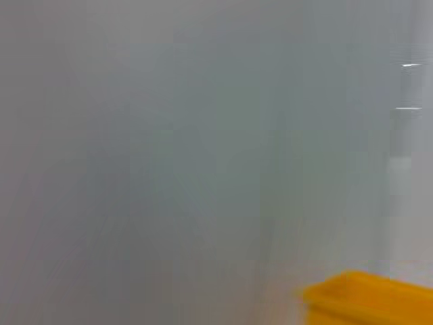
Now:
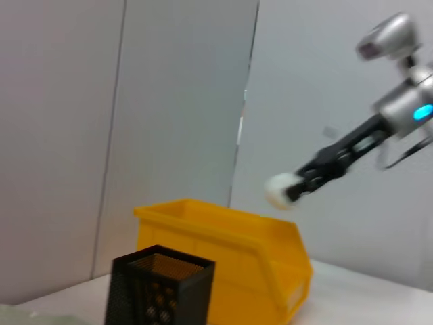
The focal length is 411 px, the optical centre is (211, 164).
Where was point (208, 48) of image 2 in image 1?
[379, 90]
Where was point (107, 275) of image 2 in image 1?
out of view
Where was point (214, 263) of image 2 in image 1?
out of view
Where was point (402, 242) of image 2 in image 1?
out of view
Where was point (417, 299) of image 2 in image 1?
out of view
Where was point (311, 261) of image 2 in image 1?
out of view
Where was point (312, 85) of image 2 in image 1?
out of view
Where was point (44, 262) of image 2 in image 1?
out of view
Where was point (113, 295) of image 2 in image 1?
out of view
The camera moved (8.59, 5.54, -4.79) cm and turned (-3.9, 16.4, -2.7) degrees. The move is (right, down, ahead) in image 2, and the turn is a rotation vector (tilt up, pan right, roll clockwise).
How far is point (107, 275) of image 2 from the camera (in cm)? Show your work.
In image 1: out of view, so can't triangulate
Depth ≈ 62.9 cm
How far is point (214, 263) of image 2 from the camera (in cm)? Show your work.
In image 1: out of view, so can't triangulate
Depth ≈ 40.3 cm
